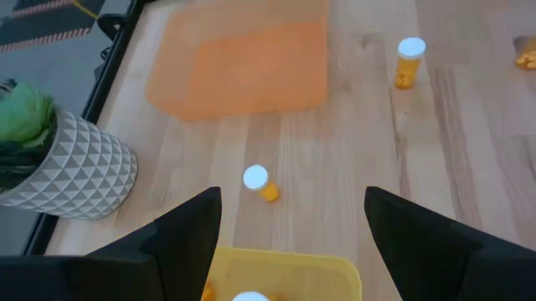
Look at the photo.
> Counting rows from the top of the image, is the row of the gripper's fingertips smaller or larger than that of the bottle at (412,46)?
The row number is larger for the gripper's fingertips.
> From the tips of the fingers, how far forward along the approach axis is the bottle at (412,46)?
21.5 cm along the approach axis.
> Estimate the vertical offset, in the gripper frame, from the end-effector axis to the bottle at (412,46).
It's 6.5 cm up in the gripper's frame.
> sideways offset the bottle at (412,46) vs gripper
It's 14.2 cm to the right.
